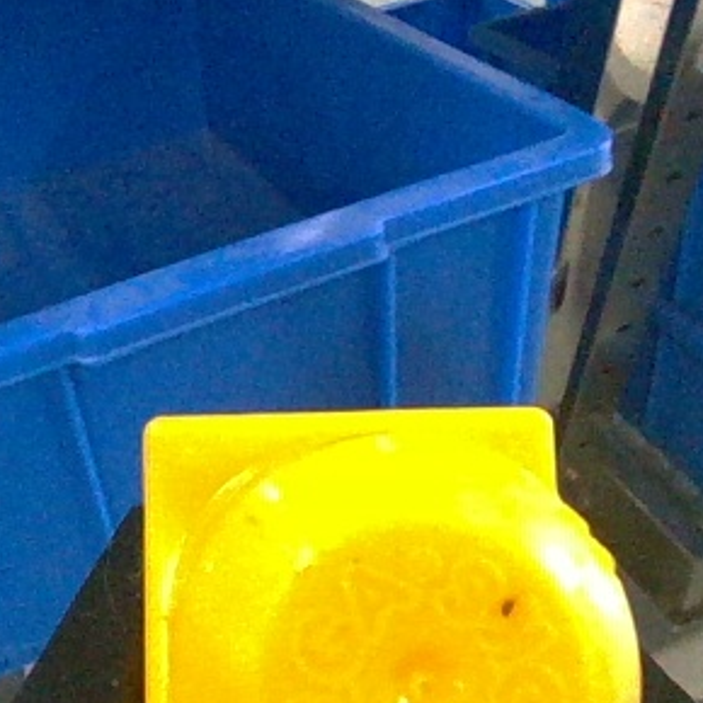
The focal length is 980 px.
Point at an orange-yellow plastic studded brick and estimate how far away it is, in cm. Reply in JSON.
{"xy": [391, 643], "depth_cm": 6.1}
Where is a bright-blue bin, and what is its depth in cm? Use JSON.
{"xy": [64, 202], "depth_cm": 77.2}
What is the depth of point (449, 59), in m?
0.471
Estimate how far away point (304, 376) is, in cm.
39.5
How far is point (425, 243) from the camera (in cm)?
38.1
